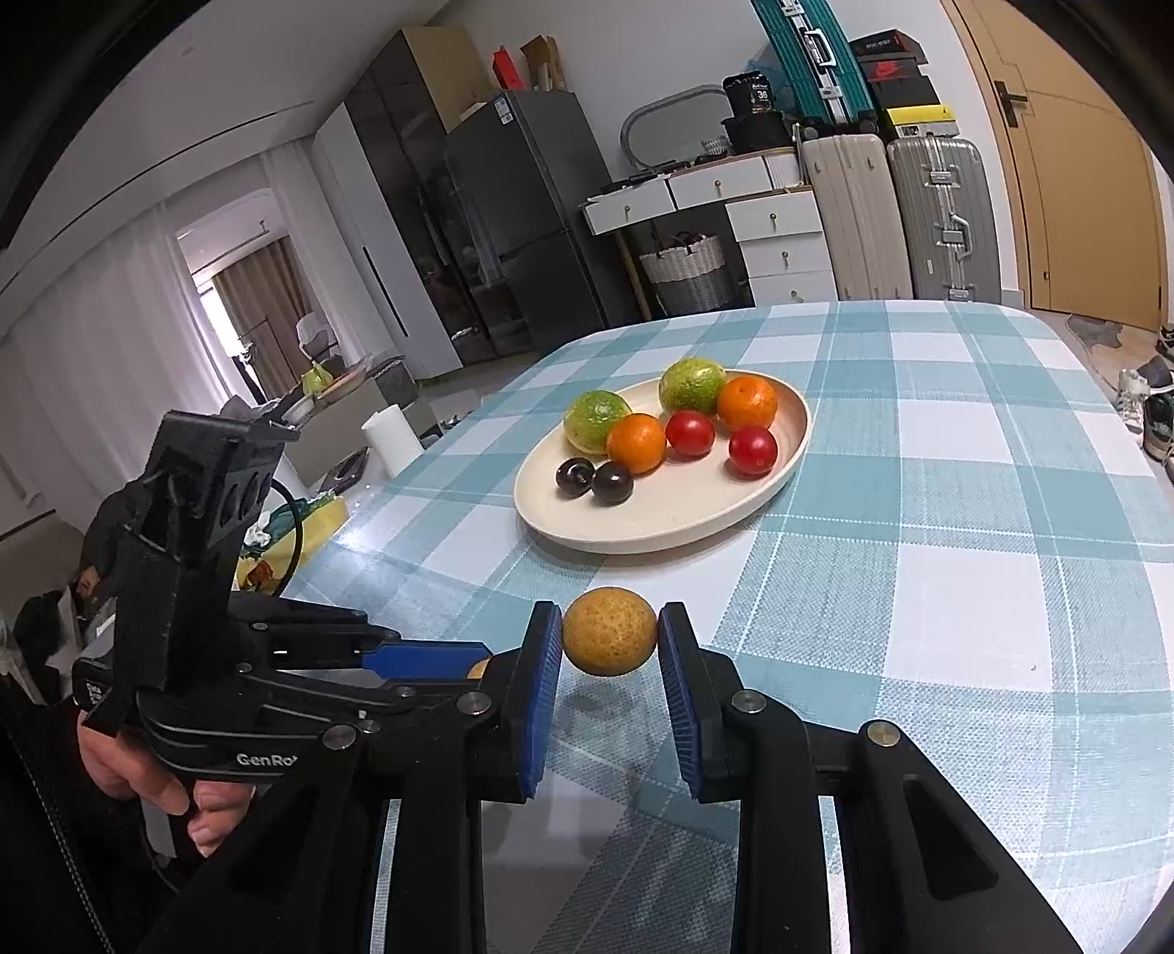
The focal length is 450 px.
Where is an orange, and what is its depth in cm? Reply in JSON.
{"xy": [637, 442], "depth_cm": 28.1}
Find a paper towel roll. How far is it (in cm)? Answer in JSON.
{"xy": [389, 432], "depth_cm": 65.4}
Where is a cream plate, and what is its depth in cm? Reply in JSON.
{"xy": [682, 501], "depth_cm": 26.3}
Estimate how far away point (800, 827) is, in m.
0.05
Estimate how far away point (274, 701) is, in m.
0.10
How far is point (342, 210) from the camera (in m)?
2.34
